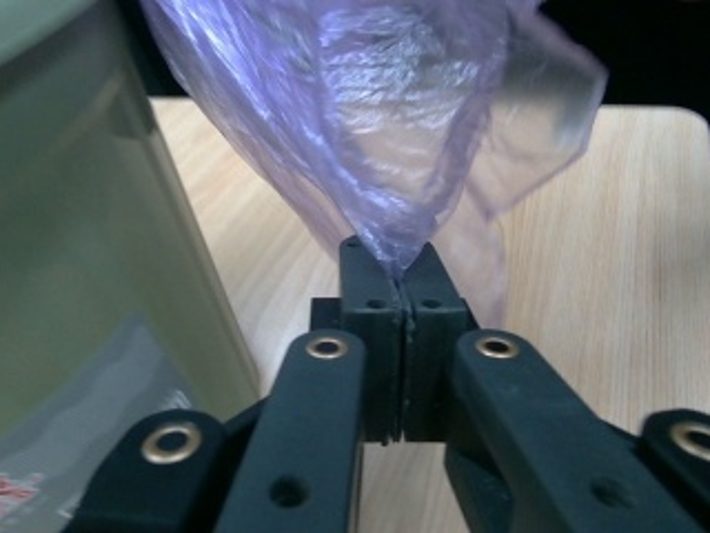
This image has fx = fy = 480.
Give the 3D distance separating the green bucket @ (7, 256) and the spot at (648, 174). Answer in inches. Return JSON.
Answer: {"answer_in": 13.4}
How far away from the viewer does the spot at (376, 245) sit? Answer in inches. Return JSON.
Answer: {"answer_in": 4.3}
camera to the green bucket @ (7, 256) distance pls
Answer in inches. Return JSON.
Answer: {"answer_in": 3.9}
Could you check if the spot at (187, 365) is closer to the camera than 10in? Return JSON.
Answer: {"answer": true}
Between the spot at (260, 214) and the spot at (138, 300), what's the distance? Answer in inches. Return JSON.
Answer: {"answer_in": 8.9}
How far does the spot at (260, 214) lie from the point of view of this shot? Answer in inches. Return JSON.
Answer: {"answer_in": 14.0}
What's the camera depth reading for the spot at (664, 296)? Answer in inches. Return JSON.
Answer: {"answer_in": 9.7}
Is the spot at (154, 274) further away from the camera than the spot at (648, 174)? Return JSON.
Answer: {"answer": false}
